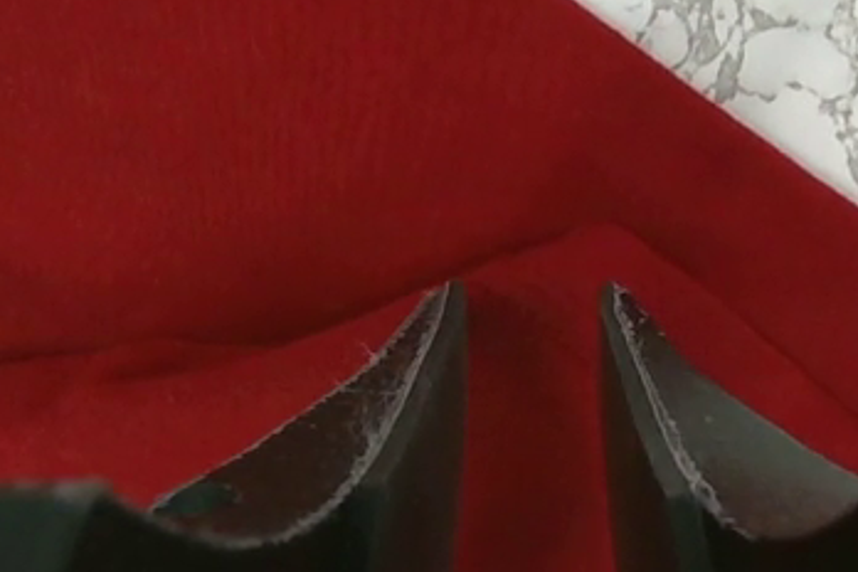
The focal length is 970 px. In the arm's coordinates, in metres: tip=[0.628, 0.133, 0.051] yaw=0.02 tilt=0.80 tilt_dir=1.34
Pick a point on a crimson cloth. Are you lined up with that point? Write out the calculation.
Crimson cloth: at (144, 92)
Going straight down, the gripper lands at: (504, 289)
Gap right in the image ≈ -0.057 m
Gap up in the image ≈ 0.034 m
Image right, in the arm's axes = (cos(yaw), sin(yaw)) = (cos(0.02), sin(0.02)) = (1.000, 0.020)
Image up, in the arm's axes = (-sin(yaw), cos(yaw)) = (-0.020, 1.000)
Move = gap right × image right + gap up × image up = -0.057 × (1.000, 0.020) + 0.034 × (-0.020, 1.000) = (-0.058, 0.033) m
Goal = tip + move = (0.628, 0.133) + (-0.058, 0.033) = (0.570, 0.166) m
Length of the move = √((-0.058)² + 0.033²) = 0.067 m
Lined up (within 0.02 m)? 0.067 ≥ 0.02, so no
